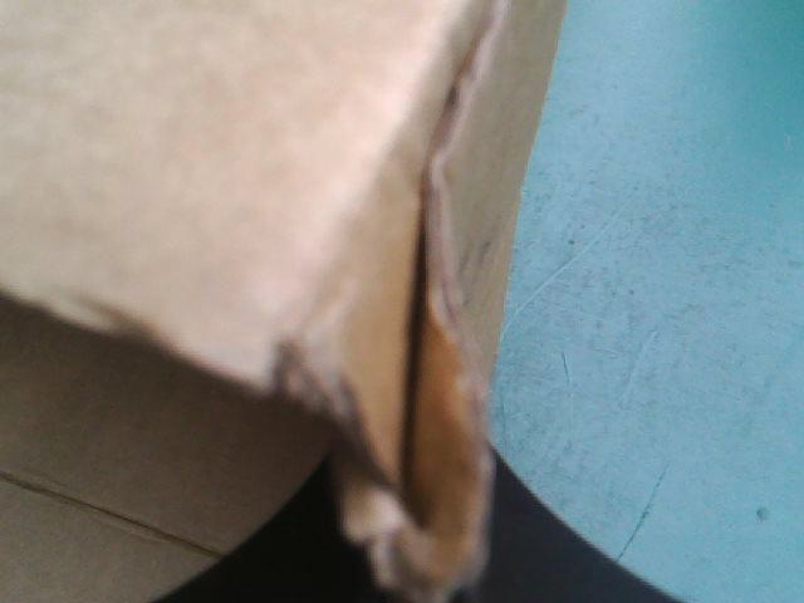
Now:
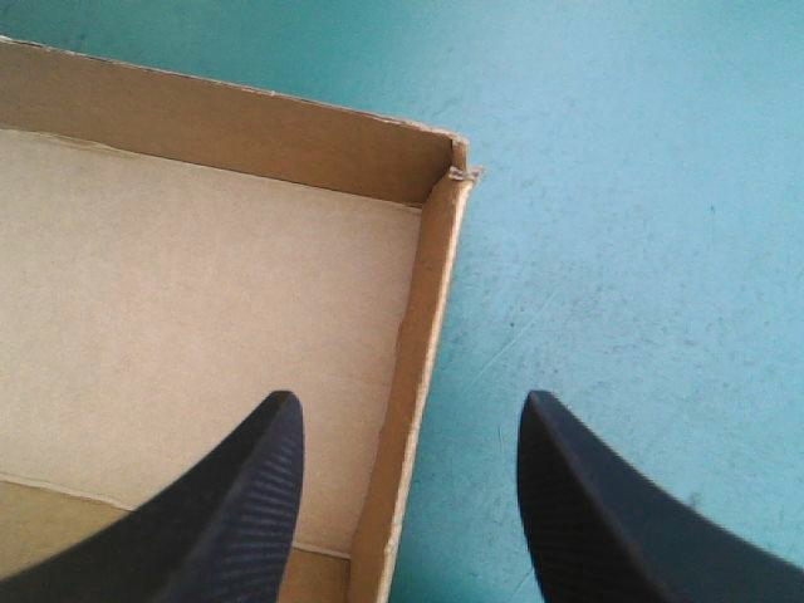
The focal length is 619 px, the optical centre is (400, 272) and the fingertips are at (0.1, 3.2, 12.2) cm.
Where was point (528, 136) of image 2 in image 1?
[574, 71]
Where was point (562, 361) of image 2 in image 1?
[638, 280]
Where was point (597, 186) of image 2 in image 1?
[657, 111]
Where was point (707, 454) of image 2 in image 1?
out of view
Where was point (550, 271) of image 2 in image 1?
[613, 190]
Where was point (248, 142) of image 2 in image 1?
out of view
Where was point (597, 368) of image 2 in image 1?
[683, 289]
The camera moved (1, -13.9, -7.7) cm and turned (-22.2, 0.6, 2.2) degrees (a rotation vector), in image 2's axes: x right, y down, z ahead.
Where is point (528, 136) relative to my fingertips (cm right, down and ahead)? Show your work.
Same point in image 1: (574, 71)
Lens distortion: small
Corrected for the turn = (574, 71) rotated by (22.2, -0.6, -2.2) degrees = (594, -259)
Shift in y = -259 - 136 = -395 px
Pixels from centre = -259 - 272 = -531 px
Depth = (focal length · move down - pixels from centre · move ahead) / shift = (619 · (-13.9) - (-531) · (-7.7)) / (-395) = (-8604.1 - 4088.7) / (-395) = -12692.8 / (-395) = 32.1 cm
Right of the camera = (x - centre x) · depth / focal length = (528 - 400) · 32.1 / 619 = 6.6 cm
Down from the camera = (y - centre y) · depth / focal length = (136 - 272) · 32.1 / 619 = -7.1 cm
From the fingertips = (right, down, depth) - fingertips = (6.6, -7.1, 32.1) - (0.1, 3.2, 12.2) = (6.5, -10.3, 19.9) cm
Is that point where the fingertips would close? no
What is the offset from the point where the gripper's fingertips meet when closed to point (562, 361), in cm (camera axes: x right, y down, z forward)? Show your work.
Same point in image 1: (638, 280)
Lens distortion: small
Corrected for the turn = (638, 280) rotated by (22.2, -0.6, -2.2) degrees = (644, 19)
Shift in y = 19 - 361 = -342 px
Pixels from centre = 19 - 272 = -253 px
Depth = (focal length · move down - pixels from centre · move ahead) / shift = (619 · (-13.9) - (-253) · (-7.7)) / (-342) = (-8604.1 - 1948.1) / (-342) = -10552.2 / (-342) = 30.9 cm
Right of the camera = (x - centre x) · depth / focal length = (562 - 400) · 30.9 / 619 = 8.1 cm
Down from the camera = (y - centre y) · depth / focal length = (361 - 272) · 30.9 / 619 = 4.4 cm
From the fingertips = (right, down, depth) - fingertips = (8.1, 4.4, 30.9) - (0.1, 3.2, 12.2) = (8.0, 1.2, 18.7) cm
Is that point where the fingertips would close? no
